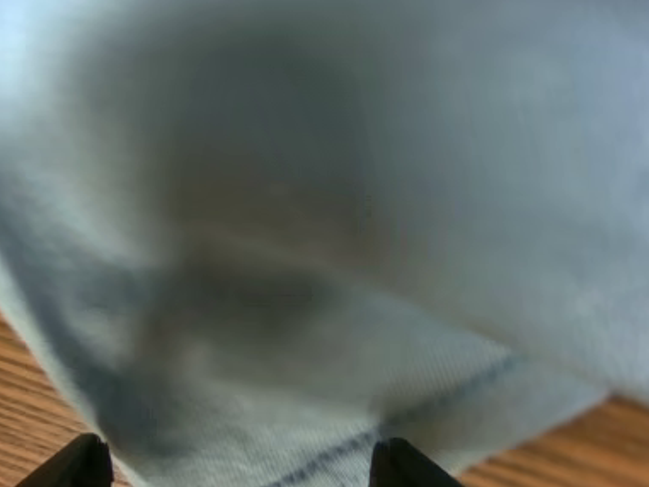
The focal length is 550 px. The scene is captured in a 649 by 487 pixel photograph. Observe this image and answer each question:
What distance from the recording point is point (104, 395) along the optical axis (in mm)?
104

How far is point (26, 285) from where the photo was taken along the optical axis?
0.098 metres

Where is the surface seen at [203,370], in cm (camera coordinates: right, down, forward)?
(-2.3, 2.4, 10.3)

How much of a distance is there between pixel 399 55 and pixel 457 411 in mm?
63

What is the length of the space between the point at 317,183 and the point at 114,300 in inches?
1.71

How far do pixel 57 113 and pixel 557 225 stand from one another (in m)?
0.086

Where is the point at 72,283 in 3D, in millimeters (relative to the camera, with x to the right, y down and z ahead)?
(-48, 8, 99)

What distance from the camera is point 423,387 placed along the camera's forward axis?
10.4 centimetres

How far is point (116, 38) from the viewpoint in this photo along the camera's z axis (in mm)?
88

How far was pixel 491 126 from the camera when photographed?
0.304ft

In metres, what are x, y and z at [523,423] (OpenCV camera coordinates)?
(0.036, 0.033, 0.106)

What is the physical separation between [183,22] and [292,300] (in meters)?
0.050

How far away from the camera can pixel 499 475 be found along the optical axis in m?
0.109

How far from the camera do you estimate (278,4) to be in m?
0.087

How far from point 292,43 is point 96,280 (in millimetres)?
54

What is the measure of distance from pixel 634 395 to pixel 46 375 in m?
0.110

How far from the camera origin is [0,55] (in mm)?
88

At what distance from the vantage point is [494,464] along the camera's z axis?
0.108 m
